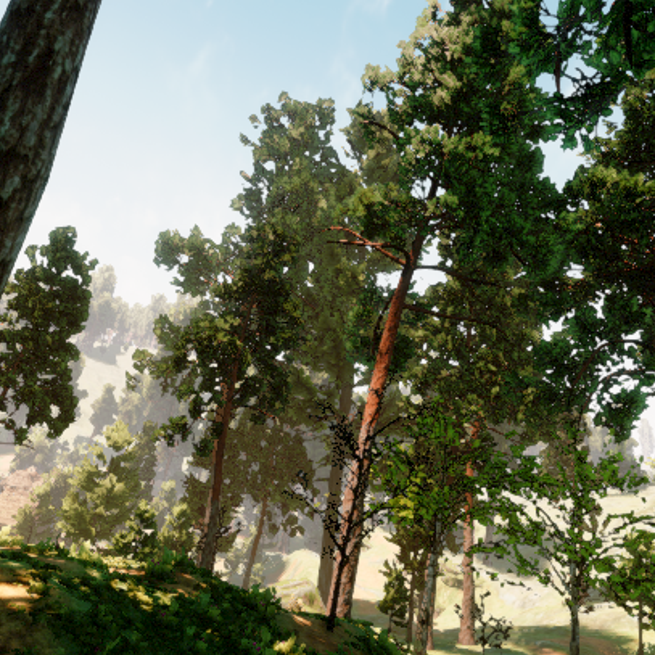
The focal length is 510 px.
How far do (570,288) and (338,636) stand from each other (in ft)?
83.3

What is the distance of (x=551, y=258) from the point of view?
23.5 metres

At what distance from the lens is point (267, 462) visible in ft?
192

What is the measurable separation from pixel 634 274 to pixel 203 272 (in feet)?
145

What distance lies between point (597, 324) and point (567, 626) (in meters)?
42.6

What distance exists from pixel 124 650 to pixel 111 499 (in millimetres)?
49130

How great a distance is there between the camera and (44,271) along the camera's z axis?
31.3 metres

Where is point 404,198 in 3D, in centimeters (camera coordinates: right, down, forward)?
(441, -778, 3079)

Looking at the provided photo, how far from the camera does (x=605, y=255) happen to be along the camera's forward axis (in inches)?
1078

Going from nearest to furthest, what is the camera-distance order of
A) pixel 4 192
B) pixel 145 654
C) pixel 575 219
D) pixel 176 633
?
pixel 4 192 → pixel 145 654 → pixel 176 633 → pixel 575 219

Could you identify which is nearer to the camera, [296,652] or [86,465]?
[296,652]

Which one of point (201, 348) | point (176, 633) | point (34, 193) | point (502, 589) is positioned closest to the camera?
point (34, 193)

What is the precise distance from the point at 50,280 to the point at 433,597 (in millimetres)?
32920

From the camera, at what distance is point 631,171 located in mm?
31559

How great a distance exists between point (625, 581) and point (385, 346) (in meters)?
14.0

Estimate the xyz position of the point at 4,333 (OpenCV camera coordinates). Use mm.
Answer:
(-20016, 353, 29790)

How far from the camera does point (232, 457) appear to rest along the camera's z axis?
5909 centimetres

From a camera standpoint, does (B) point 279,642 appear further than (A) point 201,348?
No

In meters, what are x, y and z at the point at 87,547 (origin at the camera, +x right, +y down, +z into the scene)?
(-5.11, 4.61, 10.75)

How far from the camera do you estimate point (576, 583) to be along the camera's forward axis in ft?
81.8

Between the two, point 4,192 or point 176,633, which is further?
point 176,633

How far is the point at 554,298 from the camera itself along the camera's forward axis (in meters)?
25.3

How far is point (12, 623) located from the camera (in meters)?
5.67
